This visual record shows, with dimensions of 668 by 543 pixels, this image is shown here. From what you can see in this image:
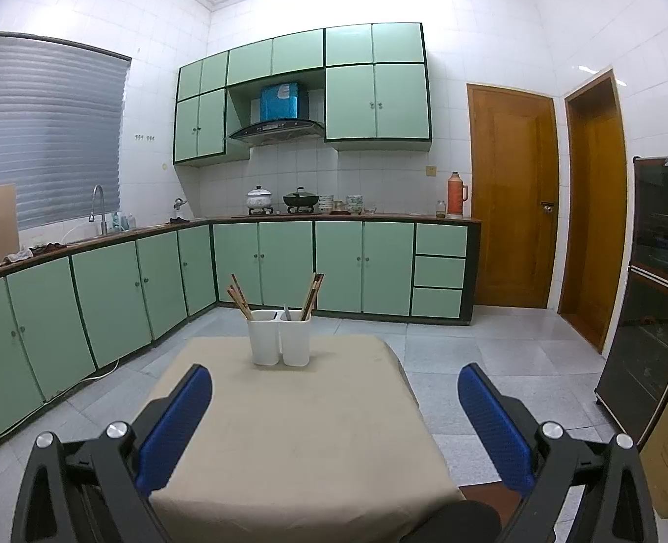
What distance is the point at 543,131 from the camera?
2.01 meters

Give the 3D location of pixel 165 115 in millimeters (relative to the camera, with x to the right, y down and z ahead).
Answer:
(-1609, -1514, 2278)

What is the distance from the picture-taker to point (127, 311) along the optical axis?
1538 mm

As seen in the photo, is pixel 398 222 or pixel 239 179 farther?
pixel 239 179

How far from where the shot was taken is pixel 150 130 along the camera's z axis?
7.063ft

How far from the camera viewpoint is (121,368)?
1441 mm

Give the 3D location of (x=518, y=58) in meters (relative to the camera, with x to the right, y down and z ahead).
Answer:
(1.706, -2.016, 1.877)

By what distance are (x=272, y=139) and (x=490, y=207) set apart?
2005mm

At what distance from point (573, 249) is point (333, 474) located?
273.7 cm

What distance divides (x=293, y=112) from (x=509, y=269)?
233.5cm

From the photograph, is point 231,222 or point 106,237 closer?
point 106,237

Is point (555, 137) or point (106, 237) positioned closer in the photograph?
point (106, 237)

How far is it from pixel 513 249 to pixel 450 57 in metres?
1.85

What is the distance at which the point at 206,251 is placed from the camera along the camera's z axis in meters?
2.40

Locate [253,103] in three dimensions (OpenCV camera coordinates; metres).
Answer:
(-0.797, -1.686, 2.600)

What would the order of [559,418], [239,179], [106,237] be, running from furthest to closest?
1. [239,179]
2. [106,237]
3. [559,418]

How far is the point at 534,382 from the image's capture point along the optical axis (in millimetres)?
1296

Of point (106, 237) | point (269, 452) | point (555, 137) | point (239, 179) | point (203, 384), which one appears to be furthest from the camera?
point (239, 179)

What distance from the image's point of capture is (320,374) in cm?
67.2

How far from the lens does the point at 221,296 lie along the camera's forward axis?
256.2 centimetres

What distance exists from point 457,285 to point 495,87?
184.5 centimetres

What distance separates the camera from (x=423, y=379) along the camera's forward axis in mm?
1469

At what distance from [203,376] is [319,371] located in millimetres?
603
